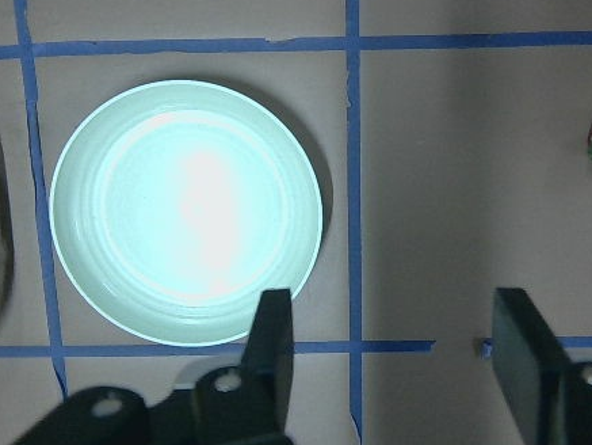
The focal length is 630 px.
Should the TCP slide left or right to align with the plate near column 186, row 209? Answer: Left, as far as I can tell.
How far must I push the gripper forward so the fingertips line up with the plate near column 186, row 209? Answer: Roughly 30.8 cm.
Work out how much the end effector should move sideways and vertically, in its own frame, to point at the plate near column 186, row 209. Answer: Shift 14.1 cm left and 5.4 cm down.
